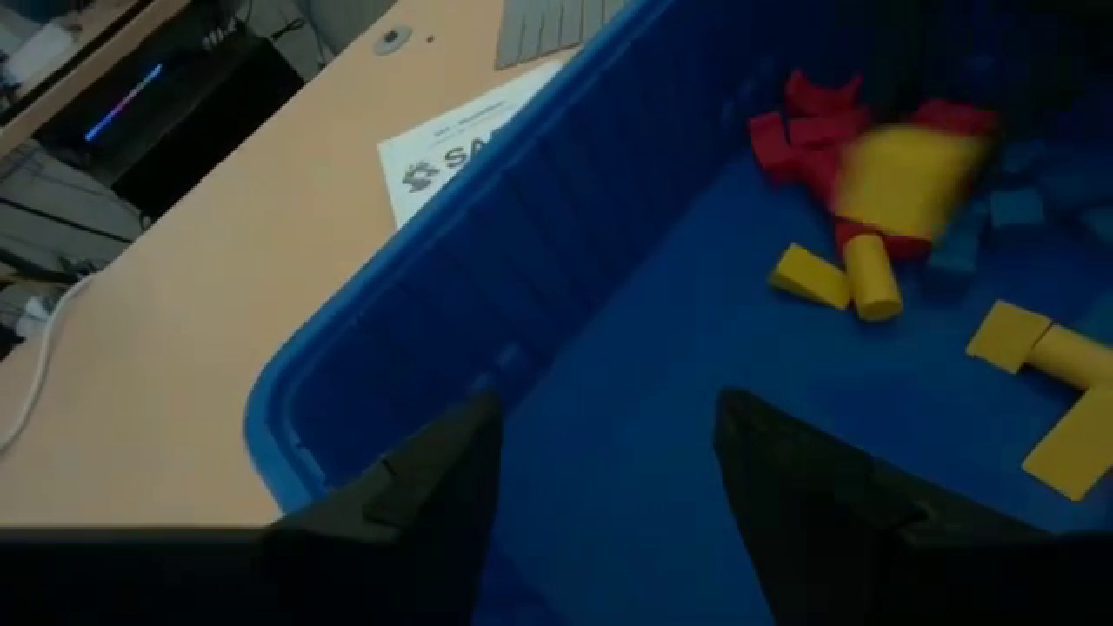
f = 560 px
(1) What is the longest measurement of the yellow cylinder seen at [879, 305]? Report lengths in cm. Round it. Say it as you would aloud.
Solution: Seven centimetres.
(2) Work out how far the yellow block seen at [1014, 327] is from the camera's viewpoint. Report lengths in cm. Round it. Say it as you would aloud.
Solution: Thirty-six centimetres.
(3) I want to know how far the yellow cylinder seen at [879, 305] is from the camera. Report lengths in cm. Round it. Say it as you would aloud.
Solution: Forty centimetres.
